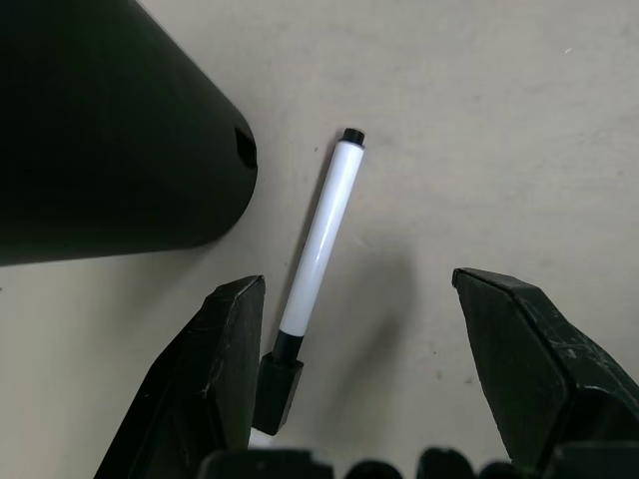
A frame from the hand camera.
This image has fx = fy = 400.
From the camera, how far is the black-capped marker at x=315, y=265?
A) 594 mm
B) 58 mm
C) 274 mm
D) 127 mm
D
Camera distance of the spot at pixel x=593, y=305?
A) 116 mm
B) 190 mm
A
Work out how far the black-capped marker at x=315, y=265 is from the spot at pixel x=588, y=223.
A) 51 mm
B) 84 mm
B
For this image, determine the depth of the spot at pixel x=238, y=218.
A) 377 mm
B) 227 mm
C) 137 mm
C
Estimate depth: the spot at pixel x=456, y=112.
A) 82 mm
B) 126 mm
B
